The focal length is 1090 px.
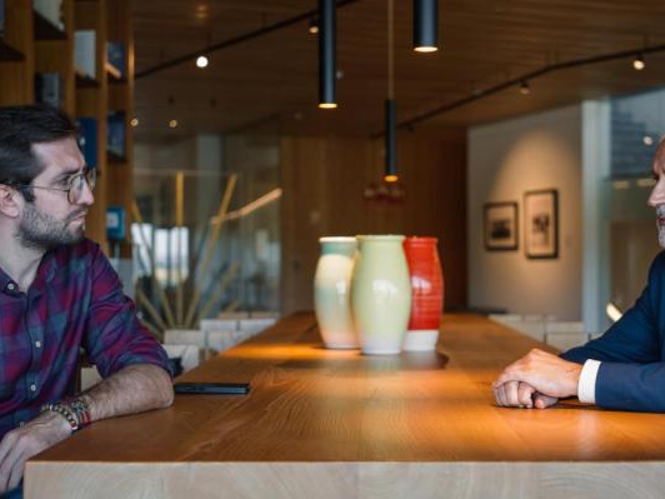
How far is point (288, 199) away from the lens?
15642mm

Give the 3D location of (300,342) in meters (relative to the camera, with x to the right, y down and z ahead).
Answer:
(-0.09, 0.27, 3.20)

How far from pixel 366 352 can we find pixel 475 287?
1201 cm

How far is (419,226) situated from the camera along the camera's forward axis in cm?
1657

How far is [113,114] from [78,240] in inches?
191

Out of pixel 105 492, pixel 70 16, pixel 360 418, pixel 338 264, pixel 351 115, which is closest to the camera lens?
pixel 105 492

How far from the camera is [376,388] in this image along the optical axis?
200 cm

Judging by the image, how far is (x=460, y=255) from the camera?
16564 millimetres

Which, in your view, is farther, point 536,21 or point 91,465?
point 536,21

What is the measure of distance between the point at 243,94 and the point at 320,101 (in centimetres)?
729

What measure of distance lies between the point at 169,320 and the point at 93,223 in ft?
13.7

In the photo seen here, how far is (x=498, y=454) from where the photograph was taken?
1263 mm

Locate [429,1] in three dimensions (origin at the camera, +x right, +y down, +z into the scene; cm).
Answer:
(25, -63, 279)

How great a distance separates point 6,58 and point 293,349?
248cm

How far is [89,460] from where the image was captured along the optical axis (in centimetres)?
124

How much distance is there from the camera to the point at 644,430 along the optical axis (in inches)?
57.7

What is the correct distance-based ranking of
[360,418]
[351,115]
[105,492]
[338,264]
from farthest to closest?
1. [351,115]
2. [338,264]
3. [360,418]
4. [105,492]

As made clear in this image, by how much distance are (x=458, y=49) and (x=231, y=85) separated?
2.67 metres

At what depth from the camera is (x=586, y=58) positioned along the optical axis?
9.36 meters

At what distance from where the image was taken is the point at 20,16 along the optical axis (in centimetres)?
479

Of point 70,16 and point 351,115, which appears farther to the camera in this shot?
point 351,115

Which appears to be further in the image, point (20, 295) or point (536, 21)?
point (536, 21)

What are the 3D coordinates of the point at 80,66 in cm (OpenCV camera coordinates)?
(-135, -98, 598)
